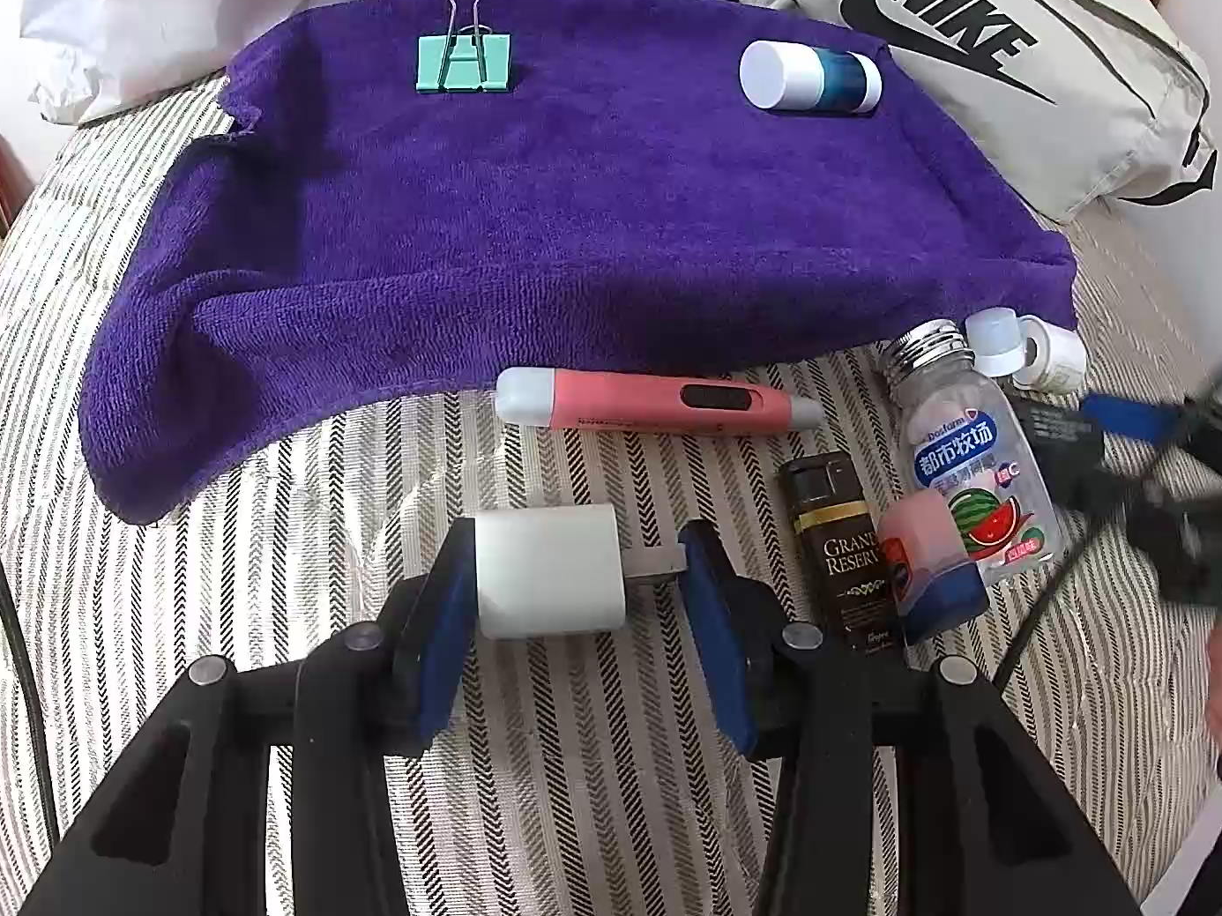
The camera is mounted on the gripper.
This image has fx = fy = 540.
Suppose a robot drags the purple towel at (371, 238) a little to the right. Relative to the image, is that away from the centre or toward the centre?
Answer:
toward the centre
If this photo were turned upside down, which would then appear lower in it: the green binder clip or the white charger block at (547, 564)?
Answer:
the green binder clip
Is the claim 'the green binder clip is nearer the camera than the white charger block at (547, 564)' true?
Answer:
no
